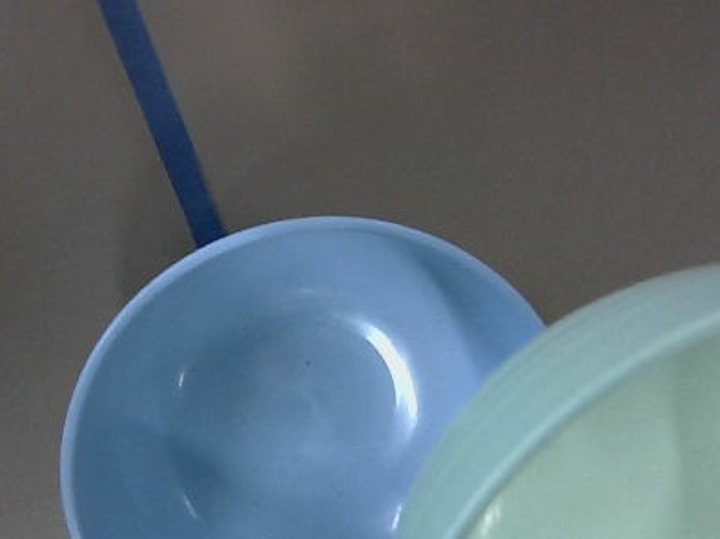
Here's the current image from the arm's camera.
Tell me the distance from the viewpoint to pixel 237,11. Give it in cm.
approximately 24.6 centimetres
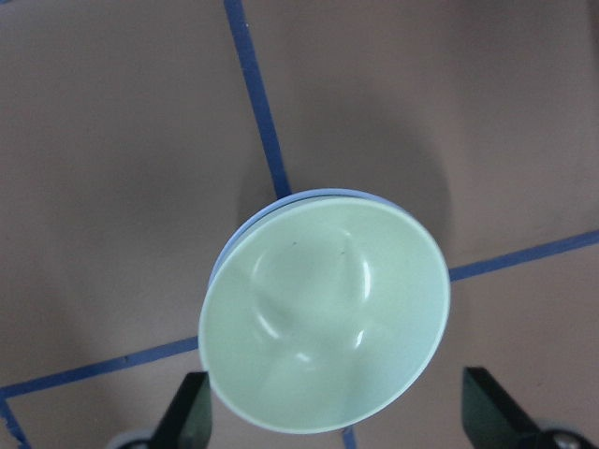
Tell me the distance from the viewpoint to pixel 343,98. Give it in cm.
approximately 26.4 centimetres
